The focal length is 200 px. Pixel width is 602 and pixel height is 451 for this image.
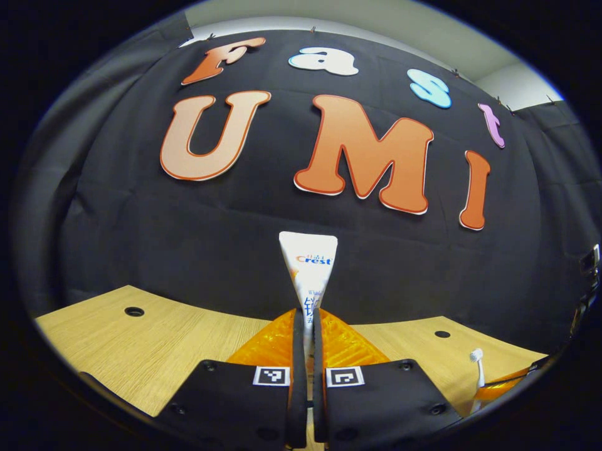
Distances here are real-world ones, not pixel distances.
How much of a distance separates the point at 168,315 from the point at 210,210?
1.181 feet

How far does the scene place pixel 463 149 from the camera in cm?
52.0

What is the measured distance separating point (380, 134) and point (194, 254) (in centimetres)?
65.8

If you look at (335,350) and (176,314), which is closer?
(335,350)

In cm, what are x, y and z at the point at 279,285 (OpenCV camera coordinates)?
(-5.7, 18.3, 51.0)

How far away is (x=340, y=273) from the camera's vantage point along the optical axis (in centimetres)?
51.6

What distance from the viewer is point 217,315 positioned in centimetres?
49.9

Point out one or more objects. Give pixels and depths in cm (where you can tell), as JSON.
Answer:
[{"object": "white toothbrush", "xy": [481, 377]}, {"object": "toothpaste tube", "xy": [309, 266], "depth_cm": 14.5}, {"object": "wooden desktop", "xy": [146, 351]}]

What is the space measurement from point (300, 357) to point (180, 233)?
53.6cm

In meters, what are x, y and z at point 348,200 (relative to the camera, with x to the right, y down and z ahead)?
(0.123, -0.076, 0.509)

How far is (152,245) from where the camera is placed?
0.48 metres

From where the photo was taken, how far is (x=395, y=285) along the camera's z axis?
520mm

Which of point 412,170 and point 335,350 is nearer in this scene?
point 335,350

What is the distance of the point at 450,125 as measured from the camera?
51.6 cm

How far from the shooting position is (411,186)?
50.9 cm

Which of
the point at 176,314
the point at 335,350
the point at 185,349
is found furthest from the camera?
the point at 176,314

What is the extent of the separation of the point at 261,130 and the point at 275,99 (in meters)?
0.14

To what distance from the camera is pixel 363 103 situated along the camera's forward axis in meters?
0.50
